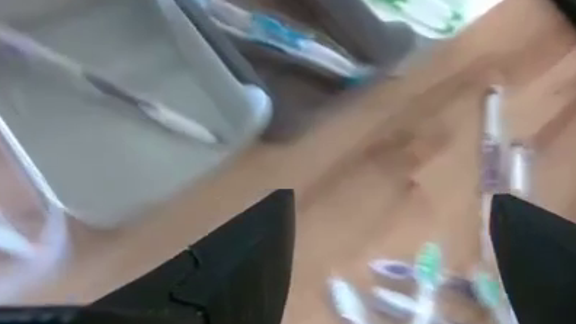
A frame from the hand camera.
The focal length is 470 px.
[request] What's the z-distance of the surface at (258, 182) from the camera? Tell me briefly.
[reply] Approximately 39.3 centimetres.
[request] From the camera's point of view, which is nearer: the surface at (467, 199) or the surface at (19, 54)? Tell me briefly.
[reply] Looks like the surface at (19, 54).
[request] depth check: the surface at (272, 199) vs the surface at (184, 39), which is farther
Answer in a sentence.
[reply] The surface at (184, 39) sits farther back.
